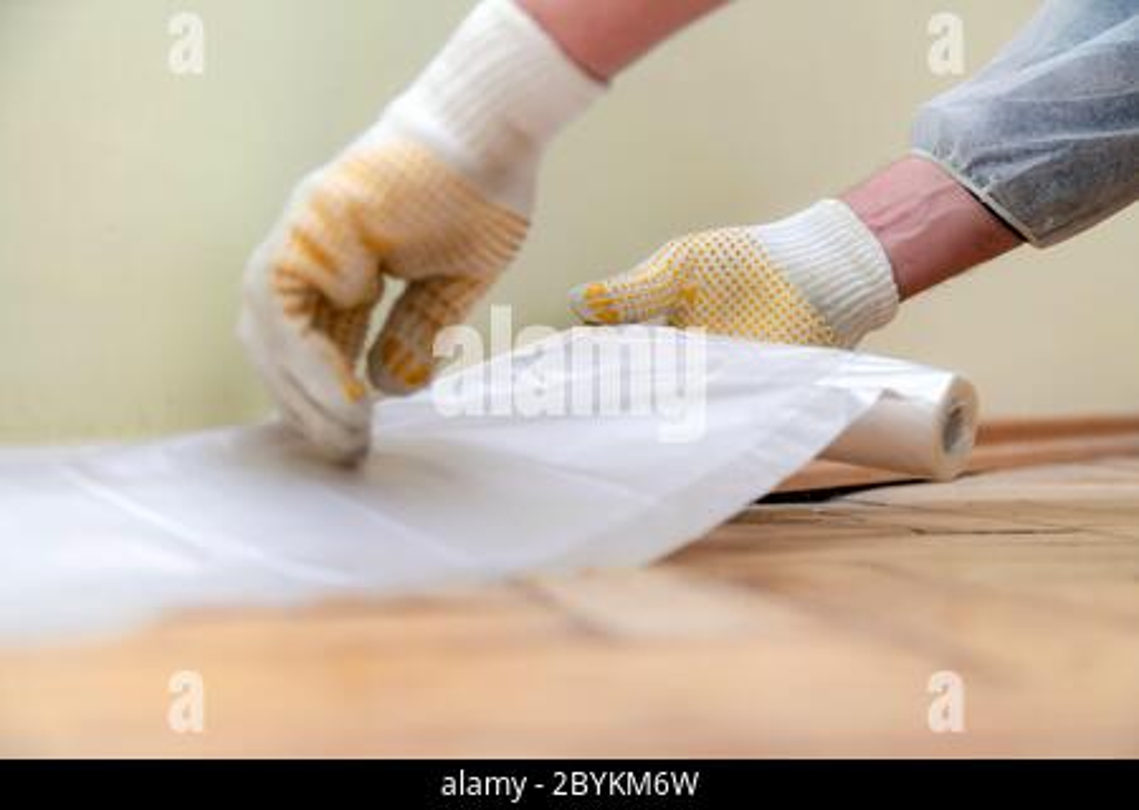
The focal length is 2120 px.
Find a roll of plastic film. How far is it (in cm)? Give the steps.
Position in the image: (909, 421)
Endpoints: (834, 383), (975, 431)
Size in the image = √((975 − 834)² + (431 − 383)²) = 149 px
Real size ≈ 7.8 cm
Distance = focal length × real size ÷ size in the image = 2120 × 7.8 ÷ 149 = 111.0 cm
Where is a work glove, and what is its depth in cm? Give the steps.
Position in the image: (760, 282)
Endpoints: (570, 294), (892, 274)
Size in the image = √((892 − 570)² + (294 − 274)²) = 323 px
Real size ≈ 18.8 cm
Distance = focal length × real size ÷ size in the image = 2120 × 18.8 ÷ 323 = 123.4 cm
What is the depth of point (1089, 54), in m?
1.232
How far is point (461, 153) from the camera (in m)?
0.934
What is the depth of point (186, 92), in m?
1.171
